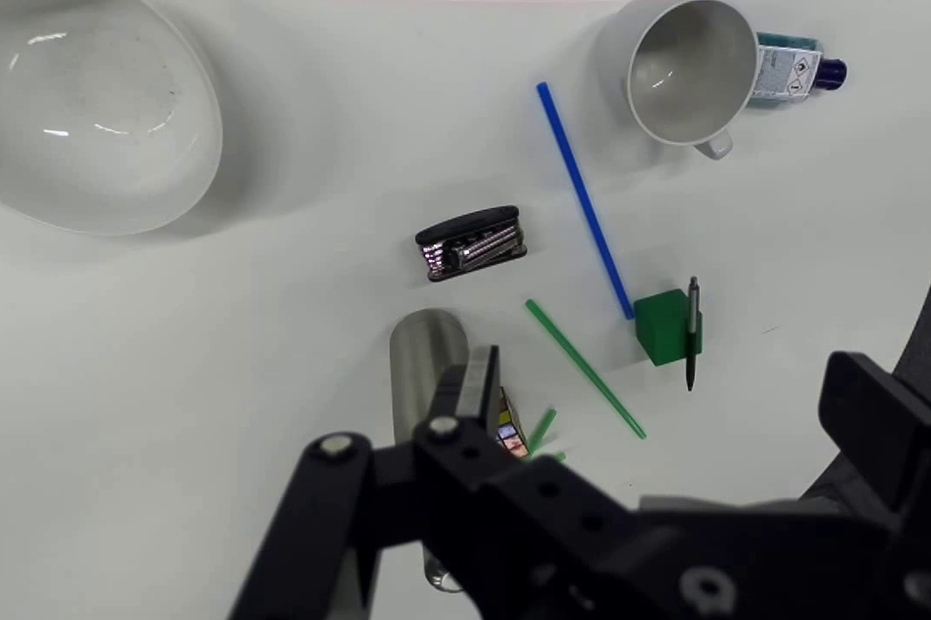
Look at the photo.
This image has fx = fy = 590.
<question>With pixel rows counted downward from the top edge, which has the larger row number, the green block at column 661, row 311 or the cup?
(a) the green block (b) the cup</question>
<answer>a</answer>
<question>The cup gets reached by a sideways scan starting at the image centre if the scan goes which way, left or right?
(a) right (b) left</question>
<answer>a</answer>
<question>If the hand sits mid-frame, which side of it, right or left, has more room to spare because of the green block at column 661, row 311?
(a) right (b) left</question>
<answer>b</answer>
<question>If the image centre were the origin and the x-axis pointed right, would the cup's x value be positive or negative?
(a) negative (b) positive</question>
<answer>b</answer>
